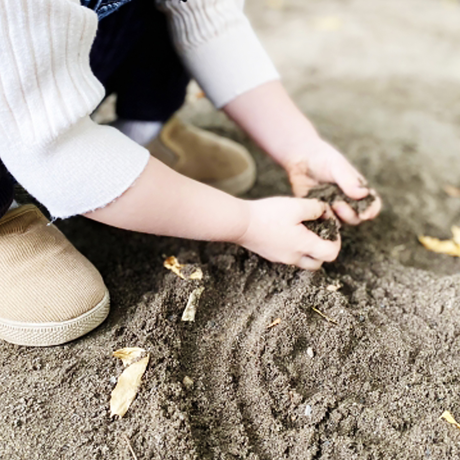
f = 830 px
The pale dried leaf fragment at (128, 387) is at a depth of 547 millimetres.
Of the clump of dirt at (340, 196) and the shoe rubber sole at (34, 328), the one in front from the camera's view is the shoe rubber sole.
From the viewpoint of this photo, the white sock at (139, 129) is 726 millimetres away.
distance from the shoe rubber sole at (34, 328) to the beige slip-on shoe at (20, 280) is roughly 36 millimetres
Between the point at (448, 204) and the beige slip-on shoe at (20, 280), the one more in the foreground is the beige slip-on shoe at (20, 280).
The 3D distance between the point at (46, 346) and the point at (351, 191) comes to 260 millimetres.
